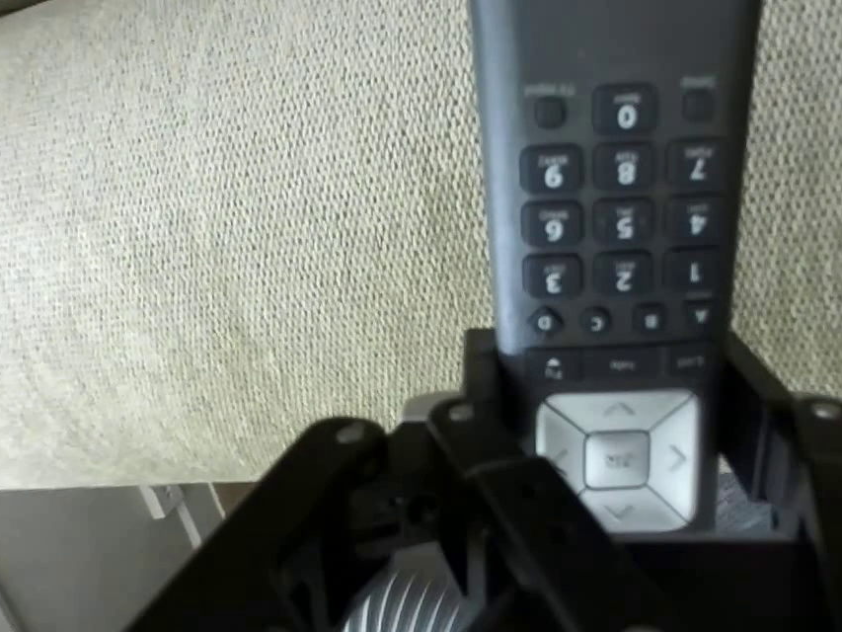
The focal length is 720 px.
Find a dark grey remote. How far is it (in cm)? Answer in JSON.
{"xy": [618, 42], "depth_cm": 12.1}
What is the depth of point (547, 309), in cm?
13.8
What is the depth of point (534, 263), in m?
0.135
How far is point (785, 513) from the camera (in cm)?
12.4
